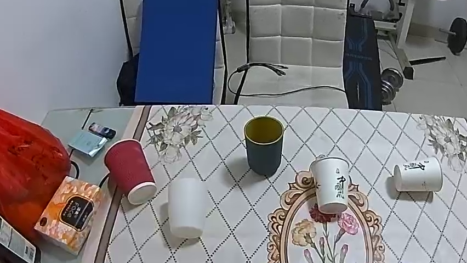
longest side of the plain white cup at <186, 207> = 11.0 cm
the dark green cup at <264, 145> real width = 6.8 cm
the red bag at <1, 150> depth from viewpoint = 50.8 cm
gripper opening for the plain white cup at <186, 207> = 7.2 cm
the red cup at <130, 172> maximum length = 12.9 cm
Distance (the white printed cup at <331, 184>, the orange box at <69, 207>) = 48.6 cm
